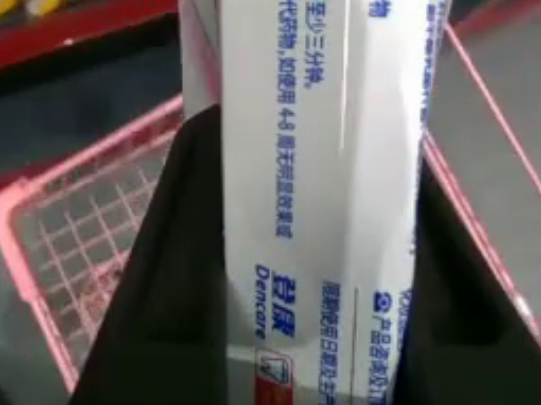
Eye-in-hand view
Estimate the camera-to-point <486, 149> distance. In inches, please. 51.2 inches
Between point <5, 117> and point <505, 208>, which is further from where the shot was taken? point <505, 208>
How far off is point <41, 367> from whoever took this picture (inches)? 45.4 inches
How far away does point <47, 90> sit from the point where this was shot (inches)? 43.4 inches
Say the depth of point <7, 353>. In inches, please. 45.4 inches
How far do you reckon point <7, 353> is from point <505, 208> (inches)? 35.6 inches
